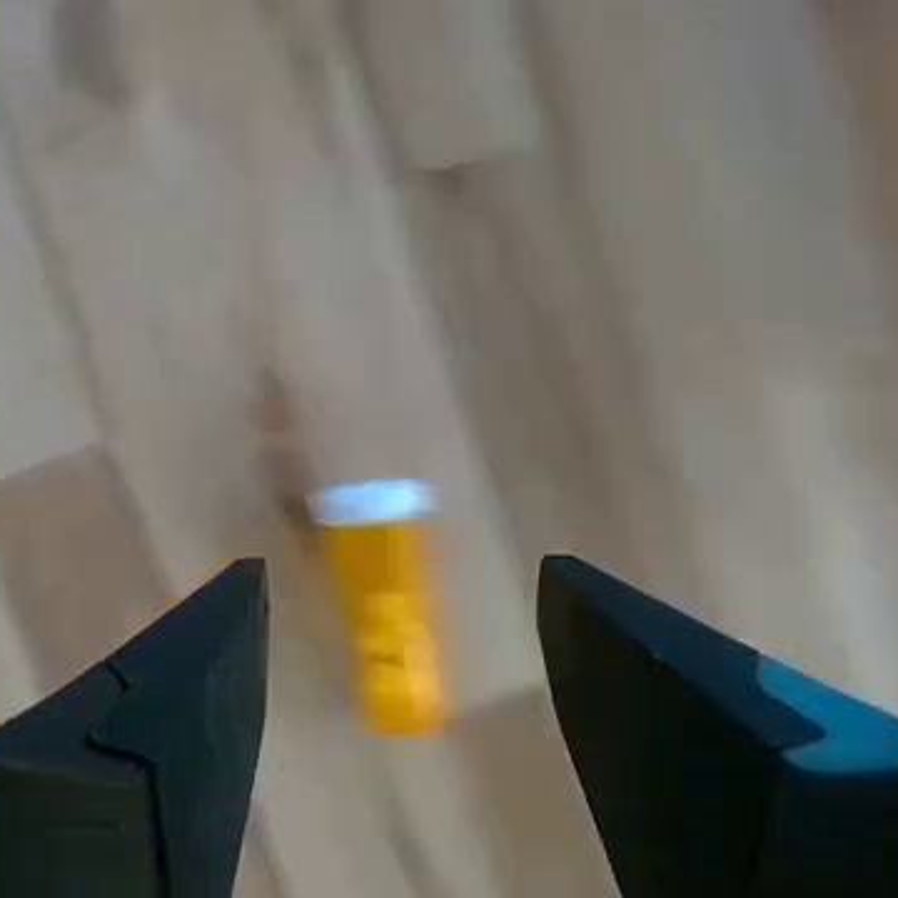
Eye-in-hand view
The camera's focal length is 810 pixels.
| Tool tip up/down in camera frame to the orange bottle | down |
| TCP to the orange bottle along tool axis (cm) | 8.9 |
